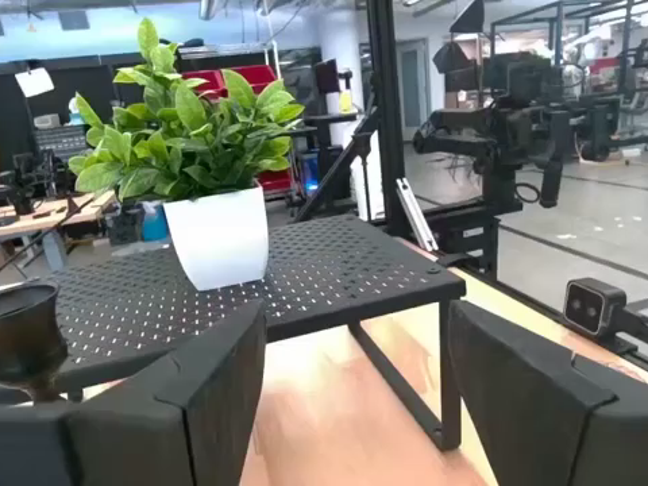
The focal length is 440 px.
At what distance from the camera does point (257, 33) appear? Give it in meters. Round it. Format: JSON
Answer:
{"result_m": 4.7}
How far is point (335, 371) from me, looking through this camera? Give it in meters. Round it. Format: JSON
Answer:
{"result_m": 0.4}
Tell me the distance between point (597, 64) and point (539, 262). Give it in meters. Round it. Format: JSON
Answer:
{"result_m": 2.6}
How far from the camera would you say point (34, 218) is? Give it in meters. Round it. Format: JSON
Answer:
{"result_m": 1.9}
